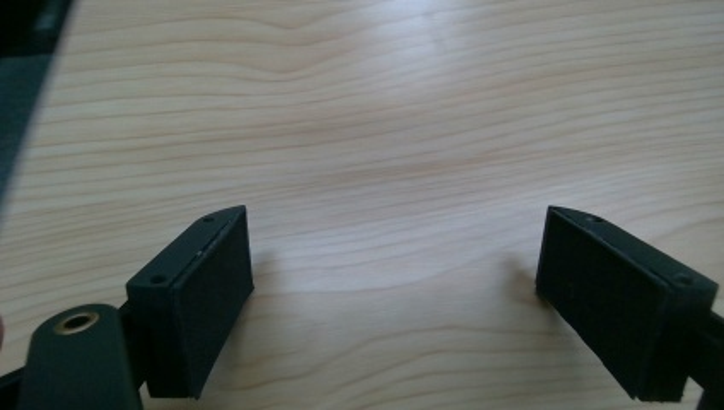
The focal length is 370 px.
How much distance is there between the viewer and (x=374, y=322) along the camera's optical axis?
0.100 m

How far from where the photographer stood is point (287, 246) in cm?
11.0

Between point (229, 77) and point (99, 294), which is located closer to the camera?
point (99, 294)

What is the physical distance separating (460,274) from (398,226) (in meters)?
0.022

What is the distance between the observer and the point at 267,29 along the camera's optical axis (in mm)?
152

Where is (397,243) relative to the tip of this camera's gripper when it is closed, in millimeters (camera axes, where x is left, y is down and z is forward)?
(-1, 4, -4)

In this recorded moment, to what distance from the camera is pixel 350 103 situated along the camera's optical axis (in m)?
0.134

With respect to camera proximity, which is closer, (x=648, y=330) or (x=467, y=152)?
(x=648, y=330)

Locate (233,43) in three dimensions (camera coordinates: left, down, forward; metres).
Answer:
(0.052, -0.065, 0.148)

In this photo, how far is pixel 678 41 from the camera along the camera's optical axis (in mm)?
147

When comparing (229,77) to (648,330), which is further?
(229,77)

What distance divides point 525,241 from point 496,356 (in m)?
0.034

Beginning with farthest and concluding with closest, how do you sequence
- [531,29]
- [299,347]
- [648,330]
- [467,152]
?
[531,29] > [467,152] > [299,347] > [648,330]

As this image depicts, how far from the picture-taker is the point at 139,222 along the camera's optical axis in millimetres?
113

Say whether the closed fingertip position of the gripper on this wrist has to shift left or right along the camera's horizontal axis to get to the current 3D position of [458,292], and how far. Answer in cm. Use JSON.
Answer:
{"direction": "right", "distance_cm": 1.7}

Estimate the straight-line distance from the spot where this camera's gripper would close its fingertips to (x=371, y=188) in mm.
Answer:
15

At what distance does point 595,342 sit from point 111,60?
18.2cm

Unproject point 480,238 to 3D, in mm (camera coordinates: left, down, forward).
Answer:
(-35, 10, 110)

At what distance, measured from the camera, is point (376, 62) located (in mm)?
143

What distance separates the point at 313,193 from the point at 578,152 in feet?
0.293

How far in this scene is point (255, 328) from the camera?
99 mm

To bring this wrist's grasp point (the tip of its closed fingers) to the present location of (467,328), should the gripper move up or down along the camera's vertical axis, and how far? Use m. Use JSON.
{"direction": "down", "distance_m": 0.025}

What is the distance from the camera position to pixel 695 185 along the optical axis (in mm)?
118

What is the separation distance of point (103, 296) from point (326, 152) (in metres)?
0.078

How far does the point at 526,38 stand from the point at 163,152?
14.5 cm

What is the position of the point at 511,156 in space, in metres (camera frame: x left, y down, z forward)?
(-0.050, -0.016, 0.123)

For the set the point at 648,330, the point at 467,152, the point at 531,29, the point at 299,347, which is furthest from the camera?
the point at 531,29
